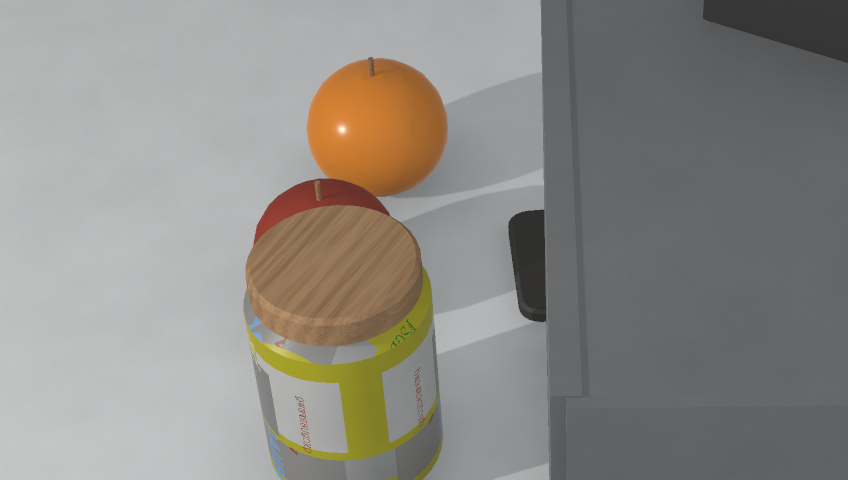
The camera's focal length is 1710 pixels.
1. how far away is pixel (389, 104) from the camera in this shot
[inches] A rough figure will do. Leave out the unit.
33
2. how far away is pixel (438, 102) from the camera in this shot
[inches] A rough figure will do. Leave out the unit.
34
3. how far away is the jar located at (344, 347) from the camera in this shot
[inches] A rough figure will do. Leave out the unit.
26
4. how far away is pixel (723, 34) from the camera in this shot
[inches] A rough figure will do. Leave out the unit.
20
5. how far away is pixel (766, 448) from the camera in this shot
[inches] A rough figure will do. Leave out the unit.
16
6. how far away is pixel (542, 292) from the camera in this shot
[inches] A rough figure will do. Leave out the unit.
32
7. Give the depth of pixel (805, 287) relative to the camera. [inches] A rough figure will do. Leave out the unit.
16
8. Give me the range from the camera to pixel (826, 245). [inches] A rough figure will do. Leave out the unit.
17
